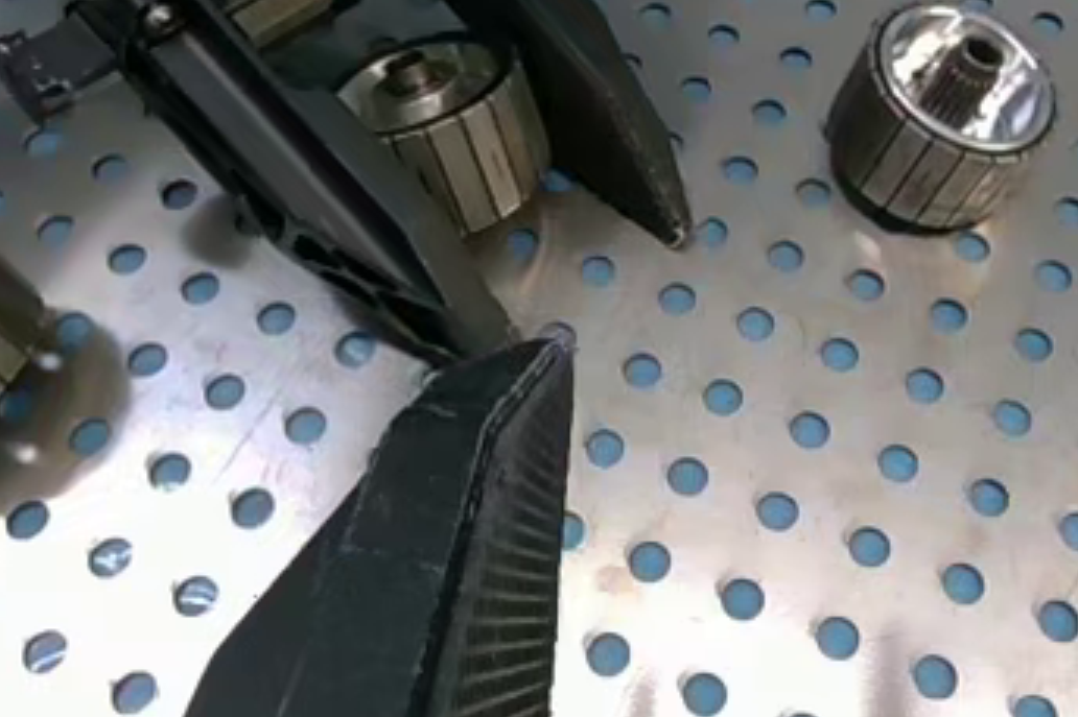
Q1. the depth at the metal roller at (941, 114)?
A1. 0.217 m.

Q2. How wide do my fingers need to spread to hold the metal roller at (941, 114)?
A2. 0.035 m.

